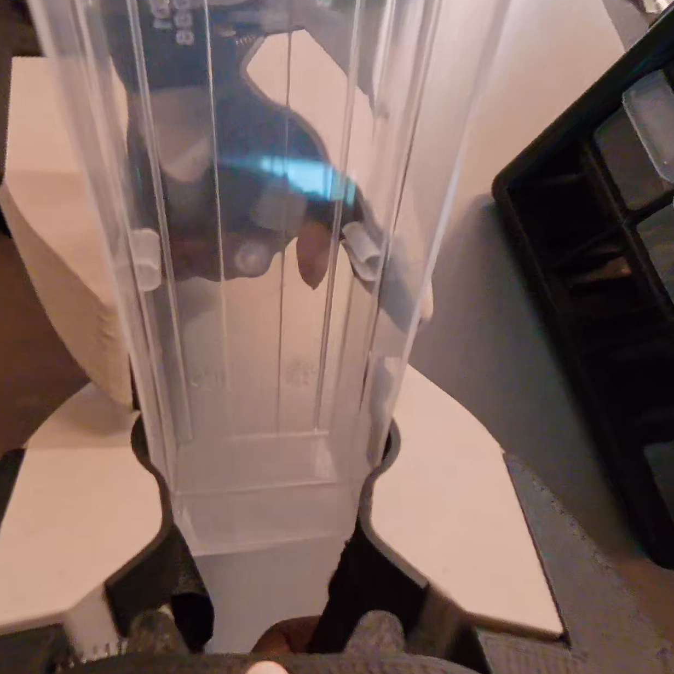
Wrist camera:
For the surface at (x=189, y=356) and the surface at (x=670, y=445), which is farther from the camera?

the surface at (x=670, y=445)

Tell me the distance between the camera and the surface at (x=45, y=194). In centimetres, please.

8.7 centimetres

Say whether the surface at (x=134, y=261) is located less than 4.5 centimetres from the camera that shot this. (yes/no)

no

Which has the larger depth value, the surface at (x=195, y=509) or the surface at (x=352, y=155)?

the surface at (x=195, y=509)

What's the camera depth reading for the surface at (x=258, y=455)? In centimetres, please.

10.6 centimetres

